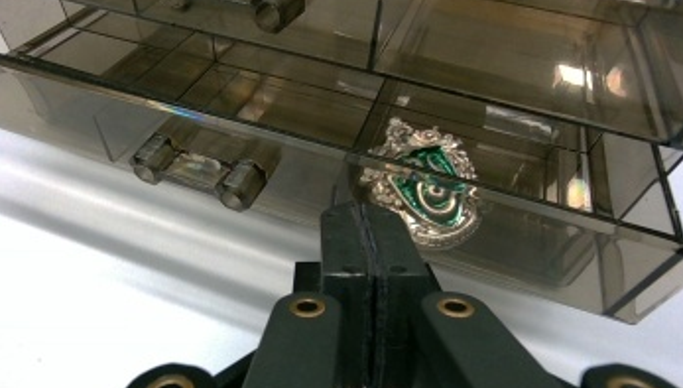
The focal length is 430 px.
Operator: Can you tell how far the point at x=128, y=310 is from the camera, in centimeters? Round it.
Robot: Approximately 14 cm.
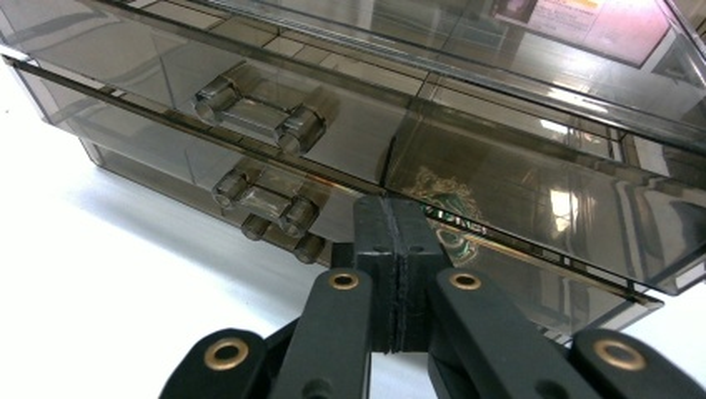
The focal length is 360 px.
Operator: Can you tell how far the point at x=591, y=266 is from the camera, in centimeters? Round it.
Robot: Approximately 9 cm.
